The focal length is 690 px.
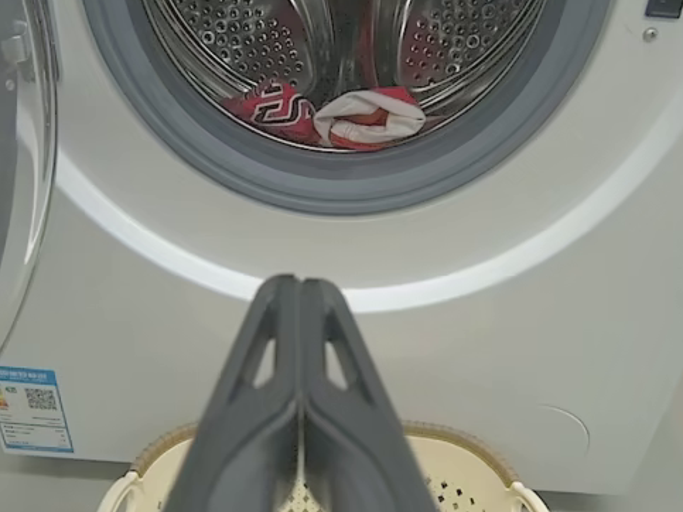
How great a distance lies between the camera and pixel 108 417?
23.70 inches

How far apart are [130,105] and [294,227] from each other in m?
0.144

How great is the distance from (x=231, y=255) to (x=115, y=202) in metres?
0.094

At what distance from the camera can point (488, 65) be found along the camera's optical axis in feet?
1.586

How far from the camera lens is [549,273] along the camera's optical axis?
0.507 meters

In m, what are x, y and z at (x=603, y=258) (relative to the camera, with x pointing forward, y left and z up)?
(0.499, -0.186, -0.002)

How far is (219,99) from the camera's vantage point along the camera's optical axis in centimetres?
49.8

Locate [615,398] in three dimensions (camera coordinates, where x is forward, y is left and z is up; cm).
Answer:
(57.2, -22.2, -11.5)

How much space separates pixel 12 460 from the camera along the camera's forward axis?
2.164ft

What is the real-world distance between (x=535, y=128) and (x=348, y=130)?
5.73 inches

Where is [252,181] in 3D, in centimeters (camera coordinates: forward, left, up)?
(49.1, 6.3, 5.3)

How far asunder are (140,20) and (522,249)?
30.9cm

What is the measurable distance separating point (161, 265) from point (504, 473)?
291 millimetres

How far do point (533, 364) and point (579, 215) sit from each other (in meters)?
0.131

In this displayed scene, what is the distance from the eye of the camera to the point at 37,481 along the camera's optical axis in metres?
0.643

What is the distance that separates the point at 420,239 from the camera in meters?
0.513

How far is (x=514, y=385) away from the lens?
56.7cm

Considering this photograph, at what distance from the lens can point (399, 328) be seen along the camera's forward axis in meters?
0.536
